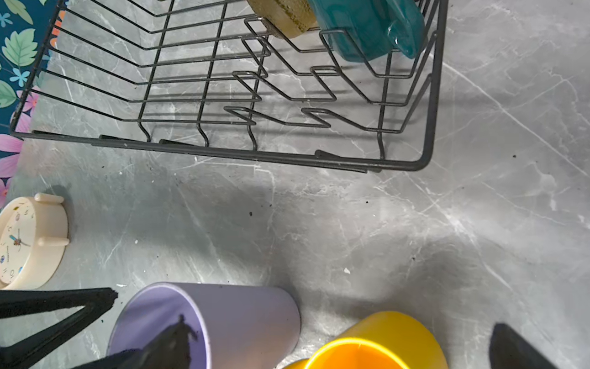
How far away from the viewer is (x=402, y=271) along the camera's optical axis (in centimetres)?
25.7

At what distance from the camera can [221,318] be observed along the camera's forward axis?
0.204 m

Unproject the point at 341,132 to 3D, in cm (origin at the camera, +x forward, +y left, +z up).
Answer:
(30.8, -5.0, 5.0)

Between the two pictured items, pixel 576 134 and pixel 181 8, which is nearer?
pixel 576 134

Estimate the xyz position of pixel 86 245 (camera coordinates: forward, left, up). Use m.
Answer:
(0.479, 0.286, -0.078)

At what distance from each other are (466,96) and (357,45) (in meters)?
0.105

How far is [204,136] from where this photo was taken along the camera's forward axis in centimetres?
39.6

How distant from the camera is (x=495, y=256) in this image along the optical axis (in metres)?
0.223

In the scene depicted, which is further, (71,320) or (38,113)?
(38,113)

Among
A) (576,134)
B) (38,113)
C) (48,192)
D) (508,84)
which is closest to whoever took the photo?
(576,134)

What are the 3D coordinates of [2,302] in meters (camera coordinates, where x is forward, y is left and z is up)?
(0.210, 0.169, -0.063)

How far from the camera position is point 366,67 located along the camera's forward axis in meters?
0.278

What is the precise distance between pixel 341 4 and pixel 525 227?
21.0 centimetres

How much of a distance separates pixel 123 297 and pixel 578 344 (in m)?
0.461

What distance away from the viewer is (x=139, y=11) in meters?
0.539

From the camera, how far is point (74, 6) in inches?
25.86

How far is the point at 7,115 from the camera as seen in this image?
682 millimetres

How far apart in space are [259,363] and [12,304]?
15.3 centimetres

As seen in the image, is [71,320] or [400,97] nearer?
[71,320]

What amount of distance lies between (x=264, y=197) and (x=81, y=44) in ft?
1.701

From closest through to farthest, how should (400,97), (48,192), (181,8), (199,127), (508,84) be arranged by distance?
1. (508,84)
2. (400,97)
3. (199,127)
4. (181,8)
5. (48,192)

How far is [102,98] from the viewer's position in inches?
21.14

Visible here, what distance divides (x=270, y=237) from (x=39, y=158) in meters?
0.501
